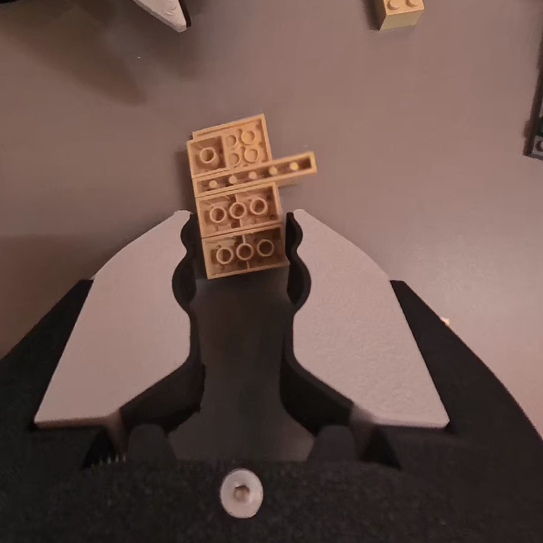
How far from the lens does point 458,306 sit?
0.157 m

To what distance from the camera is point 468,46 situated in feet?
0.530

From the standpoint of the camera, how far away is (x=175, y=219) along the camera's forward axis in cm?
11.5

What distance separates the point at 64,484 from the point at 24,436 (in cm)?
1.5

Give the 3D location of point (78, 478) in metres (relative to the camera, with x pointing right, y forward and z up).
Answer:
(-0.028, 0.052, -0.029)

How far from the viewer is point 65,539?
0.152ft

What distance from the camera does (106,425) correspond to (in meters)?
0.062

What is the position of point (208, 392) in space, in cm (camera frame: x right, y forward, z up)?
(-2.8, 15.1, -4.8)

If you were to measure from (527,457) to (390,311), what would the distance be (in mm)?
34

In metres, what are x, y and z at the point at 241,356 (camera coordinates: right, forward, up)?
(-0.014, 0.152, -0.034)

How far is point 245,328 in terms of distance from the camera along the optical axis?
0.153m

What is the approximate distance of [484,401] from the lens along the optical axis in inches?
2.81

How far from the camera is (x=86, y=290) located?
8.7cm

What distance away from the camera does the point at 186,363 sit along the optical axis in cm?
7.2
